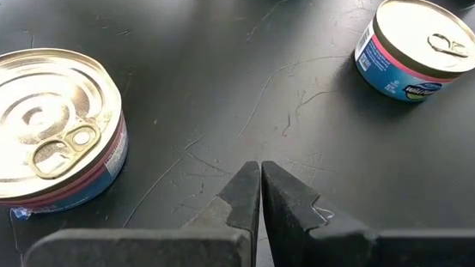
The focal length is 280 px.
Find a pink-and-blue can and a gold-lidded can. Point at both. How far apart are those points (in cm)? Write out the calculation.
Pink-and-blue can: pixel (418, 48), depth ≈ 20.6 cm
Gold-lidded can: pixel (35, 130), depth ≈ 12.5 cm
Offset across the image ≈ 23.6 cm
Depth offset = 20.6 − 12.5 = 8.1 cm
Total distance = √(offset across the image² + depth offset²) = √(23.6² + 8.1²) = 25.0 cm
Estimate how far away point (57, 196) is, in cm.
12.8
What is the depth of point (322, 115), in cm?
20.9
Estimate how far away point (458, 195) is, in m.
0.191
